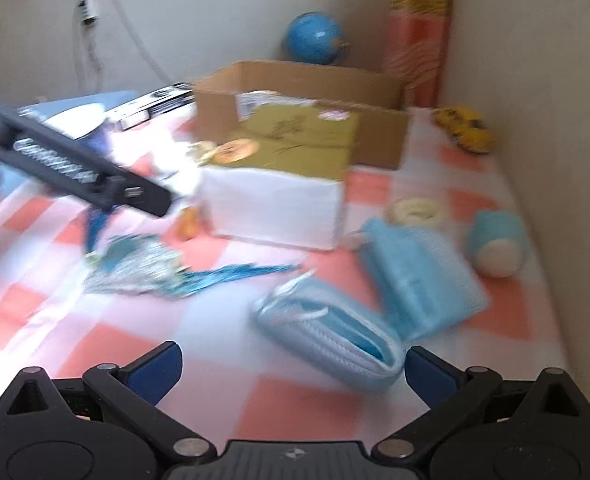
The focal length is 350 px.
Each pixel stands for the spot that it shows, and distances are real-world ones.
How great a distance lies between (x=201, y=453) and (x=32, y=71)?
7.457 ft

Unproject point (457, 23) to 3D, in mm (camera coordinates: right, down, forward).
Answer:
(374, -518, 632)

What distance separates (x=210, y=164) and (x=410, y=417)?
0.639ft

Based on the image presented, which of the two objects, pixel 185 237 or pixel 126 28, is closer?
pixel 185 237

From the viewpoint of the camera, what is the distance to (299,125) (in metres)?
0.266

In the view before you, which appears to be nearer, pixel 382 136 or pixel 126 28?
pixel 382 136

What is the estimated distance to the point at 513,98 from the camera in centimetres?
34.0

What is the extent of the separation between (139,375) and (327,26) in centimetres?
116.7

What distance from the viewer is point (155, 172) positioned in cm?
33.7

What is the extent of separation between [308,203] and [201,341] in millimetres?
107

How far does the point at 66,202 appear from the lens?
0.309 m

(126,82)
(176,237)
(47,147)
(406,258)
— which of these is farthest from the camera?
(126,82)

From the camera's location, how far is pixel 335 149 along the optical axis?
0.237 metres

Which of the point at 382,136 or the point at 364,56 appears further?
the point at 364,56

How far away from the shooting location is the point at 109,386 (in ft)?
0.230

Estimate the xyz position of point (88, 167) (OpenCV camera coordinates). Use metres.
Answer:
(-0.079, -0.029, 0.114)

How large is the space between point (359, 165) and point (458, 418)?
306 mm

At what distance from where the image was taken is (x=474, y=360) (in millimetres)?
174

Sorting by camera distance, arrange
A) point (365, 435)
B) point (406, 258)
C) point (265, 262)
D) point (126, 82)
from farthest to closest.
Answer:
point (126, 82) → point (265, 262) → point (406, 258) → point (365, 435)

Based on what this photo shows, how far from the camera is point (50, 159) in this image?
10.2cm

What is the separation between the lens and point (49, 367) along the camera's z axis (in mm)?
163

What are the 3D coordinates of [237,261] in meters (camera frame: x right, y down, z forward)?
(-0.040, 0.015, 0.237)

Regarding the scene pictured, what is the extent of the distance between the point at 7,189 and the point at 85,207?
48.5 cm
